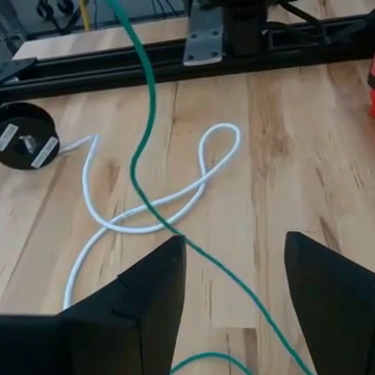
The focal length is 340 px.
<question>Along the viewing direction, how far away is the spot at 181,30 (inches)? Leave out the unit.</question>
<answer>20.7</answer>
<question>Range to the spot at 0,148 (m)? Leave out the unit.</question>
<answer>0.364</answer>
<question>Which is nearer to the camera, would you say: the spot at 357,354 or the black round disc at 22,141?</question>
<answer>spot at 357,354</answer>
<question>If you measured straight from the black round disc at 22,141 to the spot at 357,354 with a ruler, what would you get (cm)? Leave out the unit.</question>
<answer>38.2</answer>
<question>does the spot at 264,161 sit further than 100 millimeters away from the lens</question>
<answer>Yes</answer>
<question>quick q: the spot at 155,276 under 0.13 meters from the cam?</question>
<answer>Yes</answer>
